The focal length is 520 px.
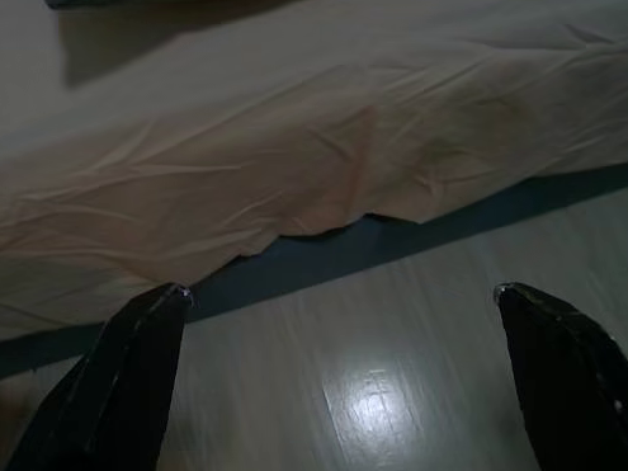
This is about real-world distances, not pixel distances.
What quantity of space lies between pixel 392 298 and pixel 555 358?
2.189ft

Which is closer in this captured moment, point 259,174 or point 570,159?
point 259,174

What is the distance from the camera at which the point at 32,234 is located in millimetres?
368

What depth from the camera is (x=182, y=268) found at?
0.487 metres

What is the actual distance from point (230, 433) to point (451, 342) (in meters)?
0.328

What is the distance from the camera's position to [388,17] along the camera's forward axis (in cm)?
36.3

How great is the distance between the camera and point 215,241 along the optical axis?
0.474m

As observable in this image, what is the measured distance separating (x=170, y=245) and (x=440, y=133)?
0.249m

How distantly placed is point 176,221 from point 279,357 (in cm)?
34.8

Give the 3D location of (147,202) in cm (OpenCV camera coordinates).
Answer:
(-12.7, -2.5, 38.7)

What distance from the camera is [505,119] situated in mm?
437

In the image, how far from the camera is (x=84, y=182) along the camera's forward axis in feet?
1.144

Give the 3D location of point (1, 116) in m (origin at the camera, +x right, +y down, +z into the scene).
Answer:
(-0.209, -0.080, 0.338)

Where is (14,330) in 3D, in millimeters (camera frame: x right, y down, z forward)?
(-289, 92, 485)

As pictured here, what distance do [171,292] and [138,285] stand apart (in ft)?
1.317

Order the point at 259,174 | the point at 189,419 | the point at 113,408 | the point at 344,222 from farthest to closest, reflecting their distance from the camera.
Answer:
the point at 189,419 > the point at 344,222 > the point at 259,174 > the point at 113,408

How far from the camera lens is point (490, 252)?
2.559ft

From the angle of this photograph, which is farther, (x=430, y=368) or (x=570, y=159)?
(x=430, y=368)

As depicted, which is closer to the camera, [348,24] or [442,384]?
[348,24]

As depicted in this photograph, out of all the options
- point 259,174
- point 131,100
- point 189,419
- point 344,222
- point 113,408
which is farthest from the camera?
point 189,419

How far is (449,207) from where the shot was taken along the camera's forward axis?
0.552 meters

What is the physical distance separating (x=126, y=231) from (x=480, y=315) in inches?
20.70

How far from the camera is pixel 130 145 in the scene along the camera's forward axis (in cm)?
34.7
